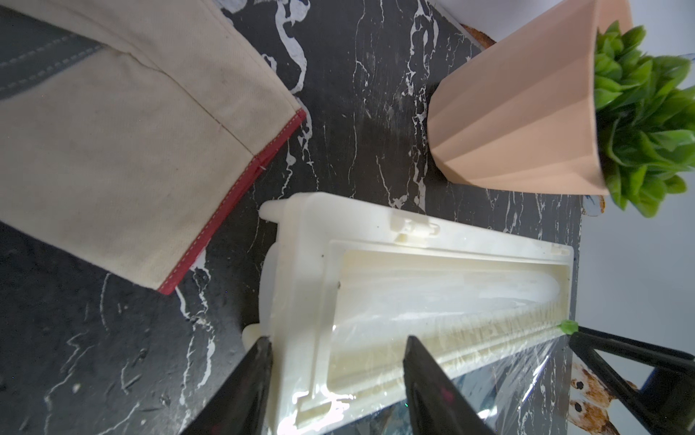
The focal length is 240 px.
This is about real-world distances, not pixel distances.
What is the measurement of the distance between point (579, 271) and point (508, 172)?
0.598m

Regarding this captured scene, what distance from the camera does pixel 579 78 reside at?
134 millimetres

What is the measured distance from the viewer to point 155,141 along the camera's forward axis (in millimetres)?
120

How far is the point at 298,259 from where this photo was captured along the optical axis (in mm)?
86

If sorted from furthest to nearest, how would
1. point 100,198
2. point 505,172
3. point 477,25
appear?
point 477,25 → point 505,172 → point 100,198

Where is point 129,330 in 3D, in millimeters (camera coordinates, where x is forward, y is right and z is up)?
(124, -107, -56)

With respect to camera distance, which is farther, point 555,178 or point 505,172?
point 505,172

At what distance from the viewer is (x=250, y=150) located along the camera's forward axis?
5.64 inches

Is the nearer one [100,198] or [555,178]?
[100,198]

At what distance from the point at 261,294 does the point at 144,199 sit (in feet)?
0.265

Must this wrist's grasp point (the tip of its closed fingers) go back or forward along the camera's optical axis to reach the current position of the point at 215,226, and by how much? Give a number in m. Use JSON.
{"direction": "forward", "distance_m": 0.041}

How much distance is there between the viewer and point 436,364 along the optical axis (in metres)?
0.077

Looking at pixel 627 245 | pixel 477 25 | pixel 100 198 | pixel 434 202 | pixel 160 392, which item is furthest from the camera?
pixel 627 245

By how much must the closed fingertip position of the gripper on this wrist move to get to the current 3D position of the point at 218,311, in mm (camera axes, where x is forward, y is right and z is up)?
(51, -73, -5)

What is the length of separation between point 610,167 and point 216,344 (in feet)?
0.840

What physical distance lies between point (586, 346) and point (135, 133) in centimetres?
35.7

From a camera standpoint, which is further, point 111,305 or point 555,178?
point 555,178

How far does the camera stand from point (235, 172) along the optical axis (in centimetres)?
14.0

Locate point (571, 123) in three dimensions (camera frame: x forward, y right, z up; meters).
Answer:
(0.142, 0.136, 0.049)

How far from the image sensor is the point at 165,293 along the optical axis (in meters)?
0.124

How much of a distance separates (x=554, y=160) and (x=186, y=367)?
257 mm

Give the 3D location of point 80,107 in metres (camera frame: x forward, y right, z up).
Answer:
(0.106, -0.114, 0.043)

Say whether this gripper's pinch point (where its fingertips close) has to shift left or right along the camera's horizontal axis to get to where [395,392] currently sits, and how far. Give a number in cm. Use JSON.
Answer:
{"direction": "right", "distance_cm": 2.8}

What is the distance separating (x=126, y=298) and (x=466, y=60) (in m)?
0.361

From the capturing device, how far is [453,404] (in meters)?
0.063

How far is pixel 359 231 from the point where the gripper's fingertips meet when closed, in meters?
0.045

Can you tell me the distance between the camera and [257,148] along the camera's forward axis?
14.5 centimetres
